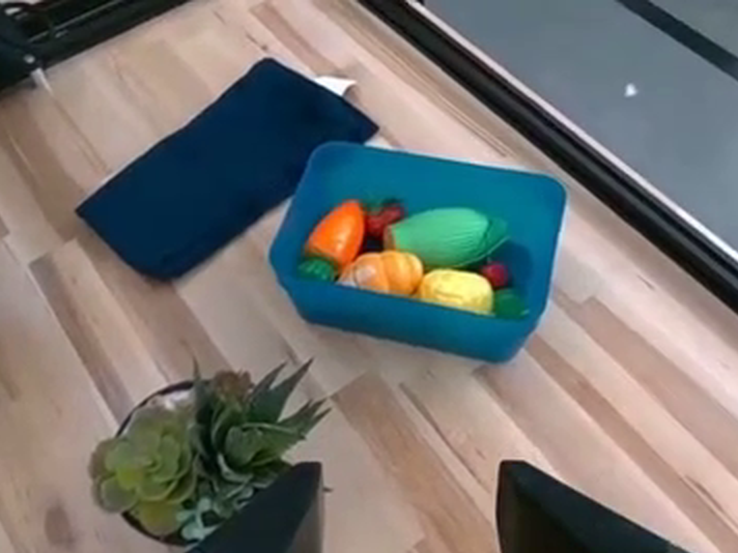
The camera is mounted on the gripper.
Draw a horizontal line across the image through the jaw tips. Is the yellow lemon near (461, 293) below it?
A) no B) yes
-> A) no
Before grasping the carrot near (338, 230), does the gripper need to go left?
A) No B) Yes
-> B) Yes
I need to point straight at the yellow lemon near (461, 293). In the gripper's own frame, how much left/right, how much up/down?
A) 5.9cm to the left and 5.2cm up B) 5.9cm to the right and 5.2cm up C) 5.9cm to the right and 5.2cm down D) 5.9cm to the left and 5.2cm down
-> C) 5.9cm to the right and 5.2cm down
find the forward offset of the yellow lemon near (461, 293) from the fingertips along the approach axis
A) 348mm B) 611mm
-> A) 348mm
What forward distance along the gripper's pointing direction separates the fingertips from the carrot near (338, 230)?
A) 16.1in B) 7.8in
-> A) 16.1in
